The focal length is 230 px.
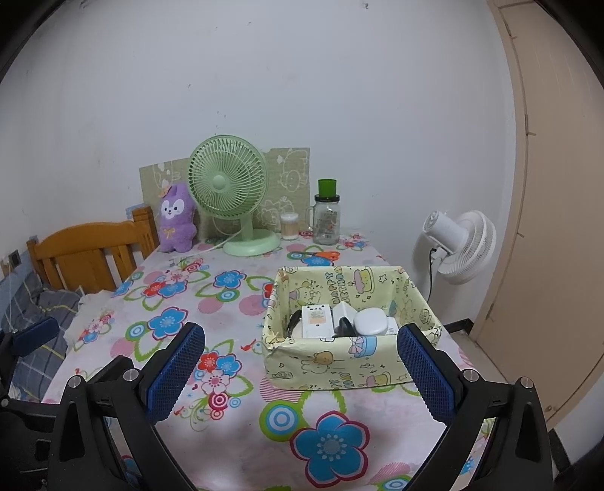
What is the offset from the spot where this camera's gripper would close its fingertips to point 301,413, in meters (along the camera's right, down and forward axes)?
(0.000, 0.145, 0.101)

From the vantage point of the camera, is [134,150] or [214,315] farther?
[134,150]

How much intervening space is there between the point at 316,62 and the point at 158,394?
2.781 ft

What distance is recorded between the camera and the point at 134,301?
425 millimetres

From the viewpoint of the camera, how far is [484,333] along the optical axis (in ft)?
3.339

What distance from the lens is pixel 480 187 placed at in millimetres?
782

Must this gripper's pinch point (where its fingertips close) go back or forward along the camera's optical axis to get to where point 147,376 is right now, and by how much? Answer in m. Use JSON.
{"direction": "back", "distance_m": 0.067}

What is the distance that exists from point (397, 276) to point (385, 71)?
2.400ft

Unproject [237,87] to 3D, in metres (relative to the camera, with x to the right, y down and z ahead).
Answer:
(-0.198, -0.541, 0.566)

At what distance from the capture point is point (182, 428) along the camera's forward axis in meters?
0.196

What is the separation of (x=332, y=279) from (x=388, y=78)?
2.446 feet

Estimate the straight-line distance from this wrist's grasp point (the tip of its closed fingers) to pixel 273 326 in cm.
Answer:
12.7

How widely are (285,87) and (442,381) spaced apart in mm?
788

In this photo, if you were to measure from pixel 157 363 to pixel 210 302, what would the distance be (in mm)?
384

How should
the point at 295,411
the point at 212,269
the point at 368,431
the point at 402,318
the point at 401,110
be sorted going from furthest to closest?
the point at 401,110, the point at 212,269, the point at 402,318, the point at 295,411, the point at 368,431

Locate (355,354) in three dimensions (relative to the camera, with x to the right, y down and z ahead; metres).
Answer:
(0.054, 0.093, 0.211)

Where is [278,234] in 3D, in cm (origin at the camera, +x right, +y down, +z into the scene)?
(-7.3, -8.1, 76.1)

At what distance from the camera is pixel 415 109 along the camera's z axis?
2.096ft

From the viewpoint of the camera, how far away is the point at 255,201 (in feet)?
1.782

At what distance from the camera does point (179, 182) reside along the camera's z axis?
67.3 centimetres

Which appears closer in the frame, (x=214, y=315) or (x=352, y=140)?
(x=214, y=315)

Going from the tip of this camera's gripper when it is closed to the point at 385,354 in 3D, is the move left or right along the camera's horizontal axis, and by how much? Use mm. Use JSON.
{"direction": "right", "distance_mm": 86}

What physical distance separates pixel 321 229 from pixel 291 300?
13.32 inches

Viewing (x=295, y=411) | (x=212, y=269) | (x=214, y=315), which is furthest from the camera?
(x=212, y=269)

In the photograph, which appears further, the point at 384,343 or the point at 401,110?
the point at 401,110

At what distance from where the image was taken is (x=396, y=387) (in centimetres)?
25.0

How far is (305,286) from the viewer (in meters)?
0.356
